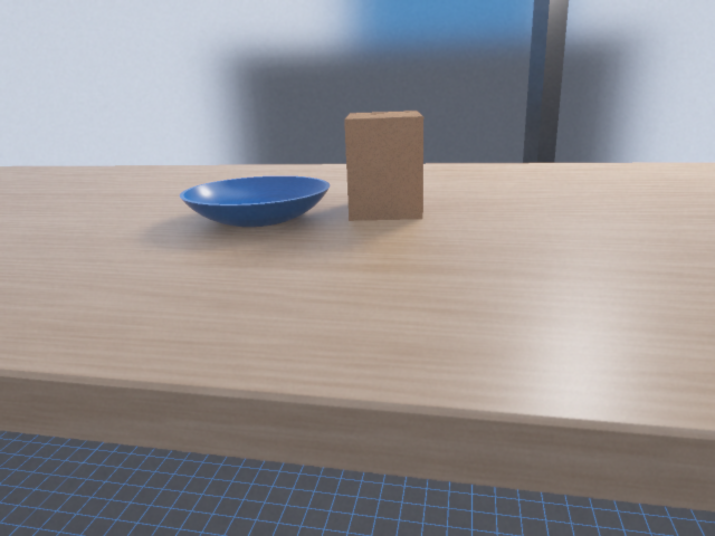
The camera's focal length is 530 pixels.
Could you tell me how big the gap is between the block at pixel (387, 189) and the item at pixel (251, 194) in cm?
About 1.5 cm.
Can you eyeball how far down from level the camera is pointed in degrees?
About 20°.
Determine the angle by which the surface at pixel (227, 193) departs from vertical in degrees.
About 46°.
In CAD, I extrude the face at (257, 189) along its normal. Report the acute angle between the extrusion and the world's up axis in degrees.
About 46°.
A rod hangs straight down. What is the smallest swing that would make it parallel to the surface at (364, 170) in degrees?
About 0°.
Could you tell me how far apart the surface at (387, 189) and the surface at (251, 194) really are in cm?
About 13.0 cm.
